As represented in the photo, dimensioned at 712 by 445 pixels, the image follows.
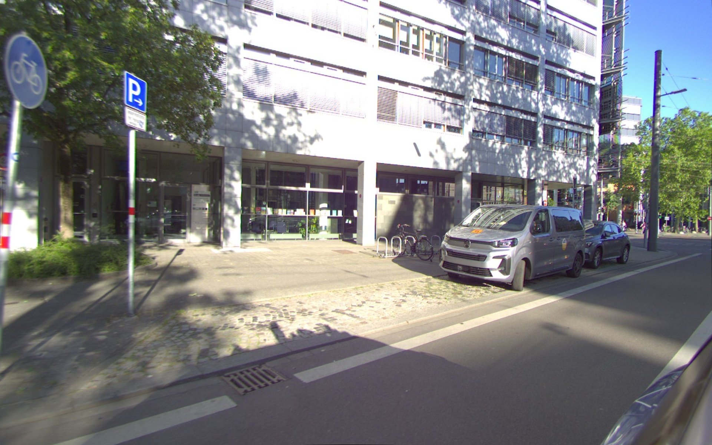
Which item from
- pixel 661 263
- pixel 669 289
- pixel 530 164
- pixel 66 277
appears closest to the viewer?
pixel 66 277

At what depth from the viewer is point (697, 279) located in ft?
31.3

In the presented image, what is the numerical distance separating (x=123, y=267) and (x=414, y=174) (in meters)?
15.9

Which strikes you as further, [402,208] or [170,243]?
[402,208]

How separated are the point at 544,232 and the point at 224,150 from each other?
35.6ft

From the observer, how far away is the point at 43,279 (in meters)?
6.95

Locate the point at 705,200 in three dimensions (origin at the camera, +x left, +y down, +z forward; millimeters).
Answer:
(-58791, -2848, 61110)

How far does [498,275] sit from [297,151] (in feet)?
31.9

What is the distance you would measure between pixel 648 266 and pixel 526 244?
756 cm

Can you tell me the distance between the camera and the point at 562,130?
23.4m

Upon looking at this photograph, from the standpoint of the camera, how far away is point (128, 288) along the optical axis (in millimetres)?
6641

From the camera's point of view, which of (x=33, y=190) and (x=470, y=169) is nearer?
(x=33, y=190)

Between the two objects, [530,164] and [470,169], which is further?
[530,164]

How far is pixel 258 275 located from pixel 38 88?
5508 millimetres

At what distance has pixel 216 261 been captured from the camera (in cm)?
1009

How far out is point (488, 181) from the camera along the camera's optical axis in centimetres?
2573

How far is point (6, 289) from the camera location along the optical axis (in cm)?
635

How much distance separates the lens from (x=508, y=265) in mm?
7671

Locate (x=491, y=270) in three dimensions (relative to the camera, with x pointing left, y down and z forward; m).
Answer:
(-2.94, 1.04, 7.70)

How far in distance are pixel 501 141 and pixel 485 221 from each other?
13502 mm

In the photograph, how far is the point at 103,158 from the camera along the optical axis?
46.0ft

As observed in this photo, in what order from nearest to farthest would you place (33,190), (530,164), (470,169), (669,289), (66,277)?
(66,277), (669,289), (33,190), (470,169), (530,164)

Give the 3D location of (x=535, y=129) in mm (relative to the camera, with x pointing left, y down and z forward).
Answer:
(-11088, -5110, 22176)
